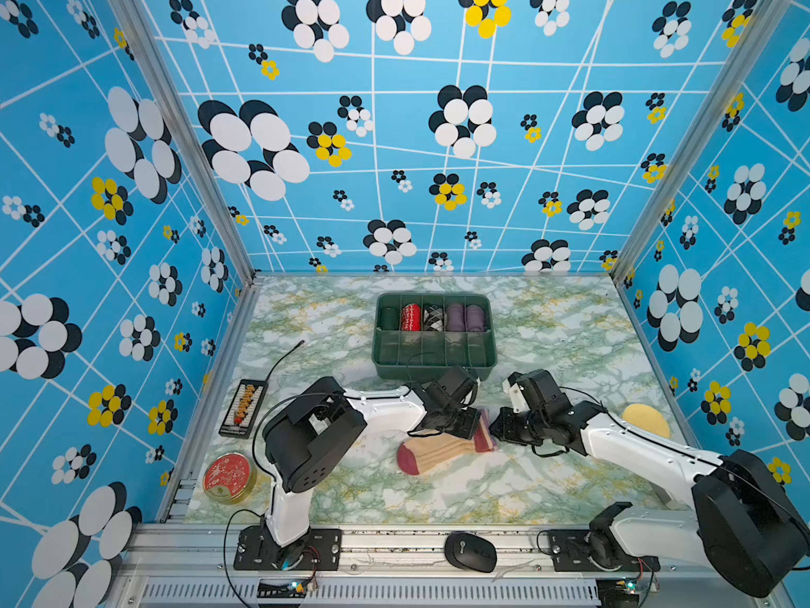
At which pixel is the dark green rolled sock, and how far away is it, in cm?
(389, 315), 105.7 cm
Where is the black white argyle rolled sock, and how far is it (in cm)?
(432, 314), 104.0 cm
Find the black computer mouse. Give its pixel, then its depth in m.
(467, 550), 0.729 m
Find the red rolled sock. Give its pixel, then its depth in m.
(412, 313), 1.054 m
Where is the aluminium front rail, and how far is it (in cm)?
(377, 564), 73.7 cm
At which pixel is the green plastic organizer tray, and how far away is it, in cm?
(456, 355), 104.4 cm
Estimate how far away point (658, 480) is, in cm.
51.0
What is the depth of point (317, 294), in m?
1.176
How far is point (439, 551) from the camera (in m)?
0.761
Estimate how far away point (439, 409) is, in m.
0.685
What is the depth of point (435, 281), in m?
1.209
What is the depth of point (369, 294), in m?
1.179
